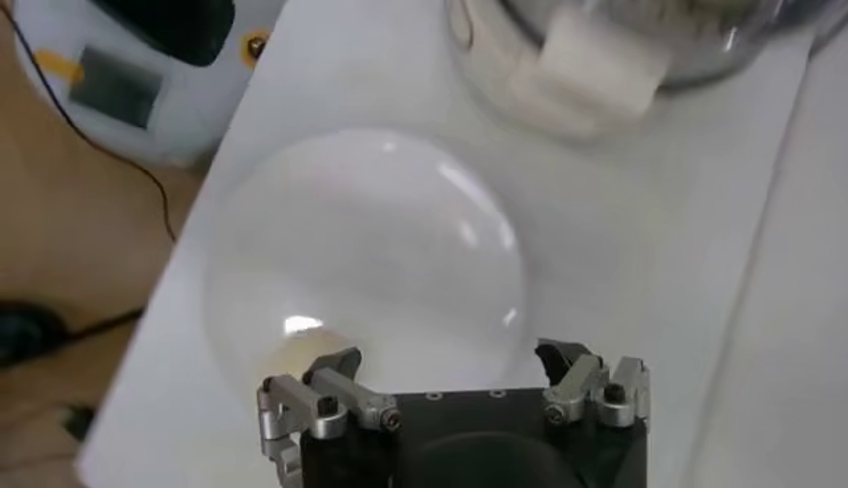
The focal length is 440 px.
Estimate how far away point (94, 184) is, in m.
1.080
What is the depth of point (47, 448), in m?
1.020
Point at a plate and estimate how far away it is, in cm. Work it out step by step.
Pixel: (366, 256)
Opposite edges: (207, 273), (518, 252)
Apparent size = √((518 - 207)² + (273 - 252)²) = 312 px
Actual size ≈ 30.9 cm
Distance = focal length × actual size / apparent size = 440 × 30.9 / 312 = 43.6 cm
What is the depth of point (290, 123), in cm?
44.7
